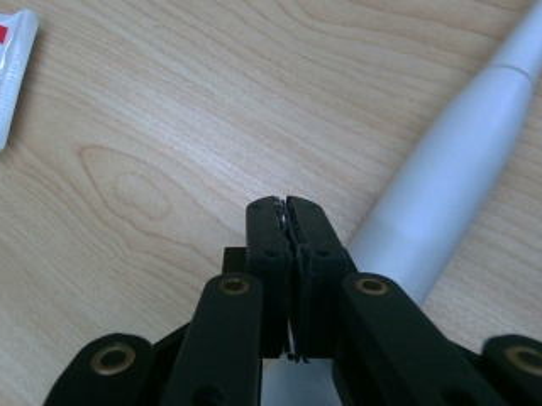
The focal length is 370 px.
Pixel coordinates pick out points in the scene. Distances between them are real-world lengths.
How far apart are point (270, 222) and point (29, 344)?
0.098m

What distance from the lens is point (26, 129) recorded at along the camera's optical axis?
0.141m

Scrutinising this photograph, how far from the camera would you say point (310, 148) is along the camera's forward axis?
131 mm

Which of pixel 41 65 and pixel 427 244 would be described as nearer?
pixel 427 244

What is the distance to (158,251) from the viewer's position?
0.125m

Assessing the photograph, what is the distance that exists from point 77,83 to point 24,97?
0.023 meters

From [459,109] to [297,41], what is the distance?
0.064m

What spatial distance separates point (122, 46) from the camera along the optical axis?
0.484ft

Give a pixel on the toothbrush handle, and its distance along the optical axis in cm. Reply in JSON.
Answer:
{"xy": [456, 175], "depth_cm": 11.8}

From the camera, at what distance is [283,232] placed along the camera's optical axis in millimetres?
90

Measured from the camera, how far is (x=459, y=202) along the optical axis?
0.117m

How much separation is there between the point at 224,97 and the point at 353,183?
5.8cm

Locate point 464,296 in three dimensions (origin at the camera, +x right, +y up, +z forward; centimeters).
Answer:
(5.9, -2.9, 11.6)

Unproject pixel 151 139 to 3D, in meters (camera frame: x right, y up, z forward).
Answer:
(-0.045, 0.024, 0.136)

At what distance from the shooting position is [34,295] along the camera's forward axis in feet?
0.406

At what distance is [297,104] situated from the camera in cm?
13.6

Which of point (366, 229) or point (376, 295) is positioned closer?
point (376, 295)

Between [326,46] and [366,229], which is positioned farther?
[326,46]
